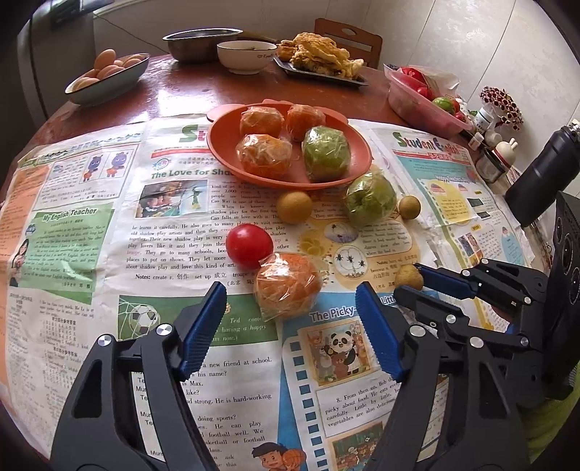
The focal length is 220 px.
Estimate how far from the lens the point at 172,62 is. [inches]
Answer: Depth: 14.4 in.
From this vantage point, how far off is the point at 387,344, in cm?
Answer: The camera is 7.5 cm from the point at 387,344.
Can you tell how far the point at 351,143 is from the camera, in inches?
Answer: The depth is 8.8 in.
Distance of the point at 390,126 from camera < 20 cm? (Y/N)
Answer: N.
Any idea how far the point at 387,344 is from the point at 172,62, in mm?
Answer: ~629 mm
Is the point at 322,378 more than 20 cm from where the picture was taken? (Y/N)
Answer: N.
